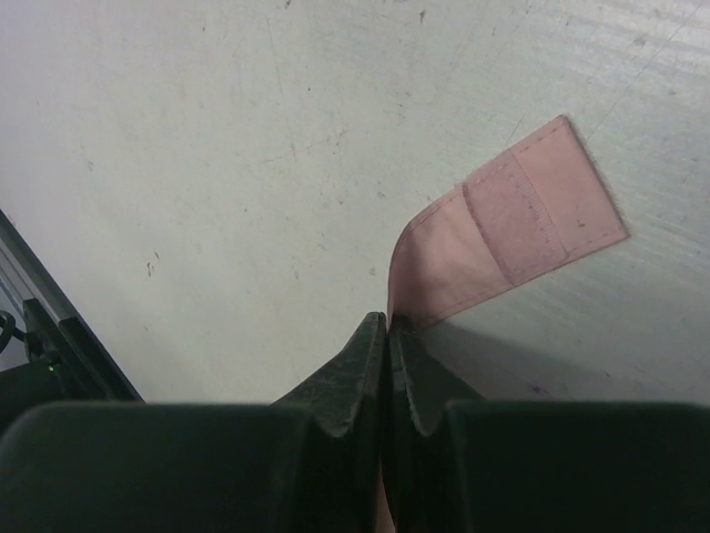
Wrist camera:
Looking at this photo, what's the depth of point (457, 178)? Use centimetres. Point (457, 178) sits about 12.6 centimetres away.
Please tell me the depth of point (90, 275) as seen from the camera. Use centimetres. The depth is 35.5 centimetres.
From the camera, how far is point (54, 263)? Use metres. 0.410 metres or so.
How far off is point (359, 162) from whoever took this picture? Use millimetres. Depth: 149 millimetres.
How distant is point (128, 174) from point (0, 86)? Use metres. My estimate is 0.224 metres.
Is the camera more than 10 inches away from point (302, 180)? Nope
